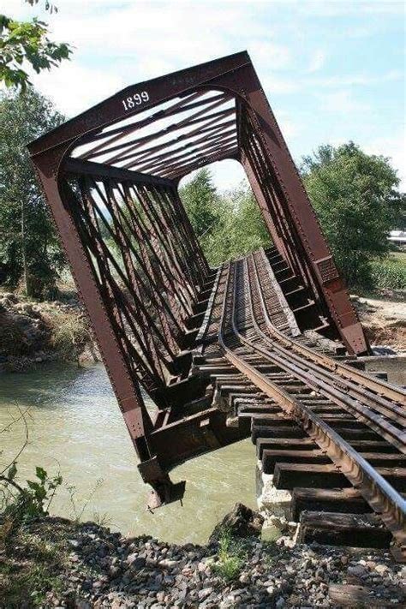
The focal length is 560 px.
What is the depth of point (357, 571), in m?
3.764
